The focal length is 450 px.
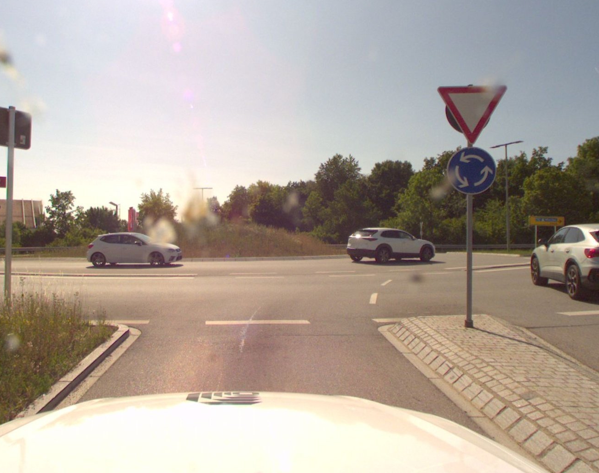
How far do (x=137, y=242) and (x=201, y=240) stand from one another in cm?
1120

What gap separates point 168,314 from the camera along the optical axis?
734 centimetres

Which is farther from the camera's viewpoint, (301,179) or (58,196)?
(301,179)

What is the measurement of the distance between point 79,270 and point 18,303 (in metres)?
11.4

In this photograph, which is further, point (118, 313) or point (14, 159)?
point (118, 313)

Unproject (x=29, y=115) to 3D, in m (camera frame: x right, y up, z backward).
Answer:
(-3.69, 1.62, -5.46)

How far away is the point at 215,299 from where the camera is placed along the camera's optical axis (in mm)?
9009

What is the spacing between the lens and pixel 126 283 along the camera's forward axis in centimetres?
1153

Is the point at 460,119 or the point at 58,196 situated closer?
the point at 460,119

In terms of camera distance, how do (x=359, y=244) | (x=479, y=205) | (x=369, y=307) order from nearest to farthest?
(x=369, y=307) → (x=359, y=244) → (x=479, y=205)

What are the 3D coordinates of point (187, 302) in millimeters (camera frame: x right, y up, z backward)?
(-2237, -1281, -8462)

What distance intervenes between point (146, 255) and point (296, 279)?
7741 mm

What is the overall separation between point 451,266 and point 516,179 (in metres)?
51.2

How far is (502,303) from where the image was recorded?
30.9 ft

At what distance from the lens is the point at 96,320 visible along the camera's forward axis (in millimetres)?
6562

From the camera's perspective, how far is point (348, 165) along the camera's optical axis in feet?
252

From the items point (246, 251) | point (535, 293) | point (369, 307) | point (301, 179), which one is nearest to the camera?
point (369, 307)

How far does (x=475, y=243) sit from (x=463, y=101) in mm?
44269

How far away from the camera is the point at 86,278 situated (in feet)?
41.2

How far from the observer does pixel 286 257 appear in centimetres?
2179

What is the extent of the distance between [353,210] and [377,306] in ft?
166

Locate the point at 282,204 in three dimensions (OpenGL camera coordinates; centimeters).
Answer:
(-341, 525, -7446)

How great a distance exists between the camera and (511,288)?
11.8m
